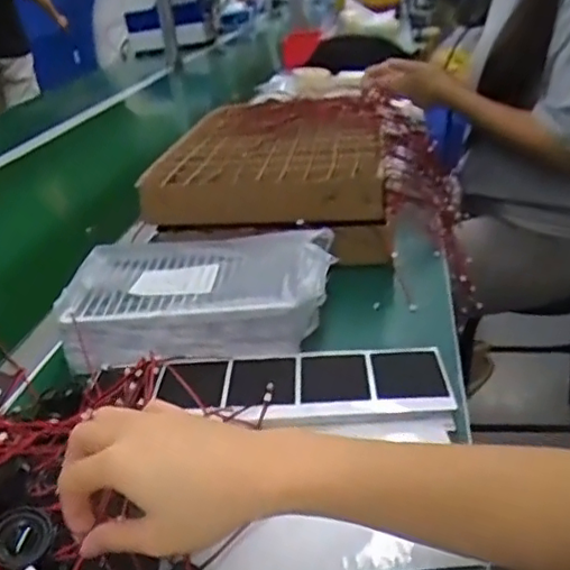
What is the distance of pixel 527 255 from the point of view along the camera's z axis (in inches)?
45.56

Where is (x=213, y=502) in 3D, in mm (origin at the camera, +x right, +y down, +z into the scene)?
(-32, 98, 293)

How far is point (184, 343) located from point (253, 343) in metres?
0.054

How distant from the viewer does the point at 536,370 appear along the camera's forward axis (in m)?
1.594

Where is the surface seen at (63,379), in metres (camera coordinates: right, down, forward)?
(-0.181, 0.077, 0.529)

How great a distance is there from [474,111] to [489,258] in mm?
264

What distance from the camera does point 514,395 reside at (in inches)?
65.37

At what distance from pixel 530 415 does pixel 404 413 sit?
4.513ft

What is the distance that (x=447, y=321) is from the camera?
58.9 cm

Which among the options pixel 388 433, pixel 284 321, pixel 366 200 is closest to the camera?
pixel 388 433

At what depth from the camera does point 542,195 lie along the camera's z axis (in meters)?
1.081

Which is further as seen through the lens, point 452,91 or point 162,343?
point 452,91

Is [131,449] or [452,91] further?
[452,91]

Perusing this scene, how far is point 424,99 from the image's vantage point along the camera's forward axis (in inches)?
44.65

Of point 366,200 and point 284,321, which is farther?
point 366,200

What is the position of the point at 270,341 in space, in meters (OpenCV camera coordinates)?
(-0.011, 0.045, 0.514)

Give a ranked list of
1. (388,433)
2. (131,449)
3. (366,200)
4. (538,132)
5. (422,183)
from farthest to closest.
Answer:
(538,132)
(422,183)
(366,200)
(388,433)
(131,449)

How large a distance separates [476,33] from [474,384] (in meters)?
1.273

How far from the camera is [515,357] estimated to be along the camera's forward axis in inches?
61.95

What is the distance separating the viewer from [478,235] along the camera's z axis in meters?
1.160

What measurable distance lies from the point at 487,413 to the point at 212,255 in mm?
1320

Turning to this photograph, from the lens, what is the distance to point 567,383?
5.300 ft
